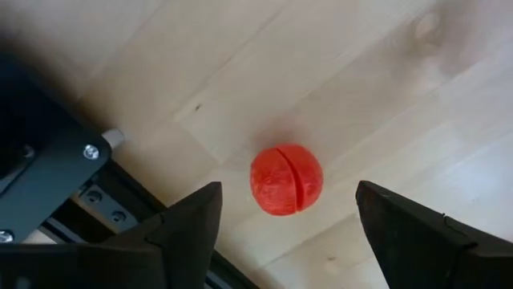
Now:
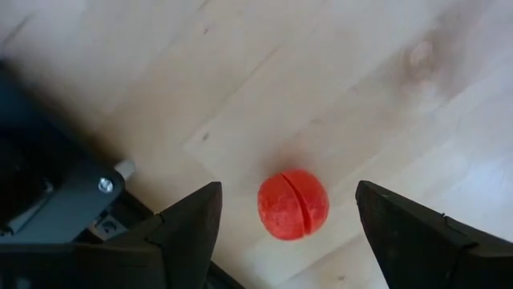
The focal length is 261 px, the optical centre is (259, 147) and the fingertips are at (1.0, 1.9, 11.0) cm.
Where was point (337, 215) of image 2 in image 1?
[331, 192]
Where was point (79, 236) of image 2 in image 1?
[62, 206]
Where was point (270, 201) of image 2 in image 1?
[263, 174]
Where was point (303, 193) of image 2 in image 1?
[298, 168]
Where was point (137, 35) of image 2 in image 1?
out of view
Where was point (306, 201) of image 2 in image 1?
[301, 177]
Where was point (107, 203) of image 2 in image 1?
[93, 172]
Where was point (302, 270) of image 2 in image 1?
[293, 248]
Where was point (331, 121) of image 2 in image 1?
[329, 96]
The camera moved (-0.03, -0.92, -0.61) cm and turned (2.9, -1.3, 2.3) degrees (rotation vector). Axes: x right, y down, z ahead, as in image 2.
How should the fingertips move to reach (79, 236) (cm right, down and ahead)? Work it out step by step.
Match in image 1: (62, 206)
Lens distortion: small, but the shift is too small to rely on once the turn is undone
Depth by eye ~ 17.7 cm
Right of the camera ~ -12.4 cm
Down from the camera ~ 6.1 cm
From the fingertips = (right, down, depth) - fingertips = (-12.4, 6.1, 17.7) - (1.0, 1.9, 11.0) = (-13.4, 4.2, 6.7) cm
Between the fingers? no
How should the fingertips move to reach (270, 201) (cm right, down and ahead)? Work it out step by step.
Match in image 1: (263, 174)
Lens distortion: small
Without the rotation = (263, 174) rotated by (-2.9, 1.3, -2.3) degrees = (270, 187)
Parallax in y = 187 - 201 = -14 px
Pixels from centre = 187 - 147 = 40 px
Depth = (focal length * move down - pixels from centre * move ahead) / parallax = (261 * (-0.92) - 40 * (-0.61)) / (-14) = (-240.12 - (-24.4)) / (-14) = -215.72 / (-14) = 15.4 cm
Right of the camera = (x - centre x) * depth / focal length = (270 - 259) * 15.4 / 261 = 0.6 cm
Down from the camera = (y - centre y) * depth / focal length = (201 - 147) * 15.4 / 261 = 3.2 cm
From the fingertips = (right, down, depth) - fingertips = (0.6, 3.2, 15.4) - (1.0, 1.9, 11.0) = (-0.4, 1.3, 4.4) cm
Between the fingers? no
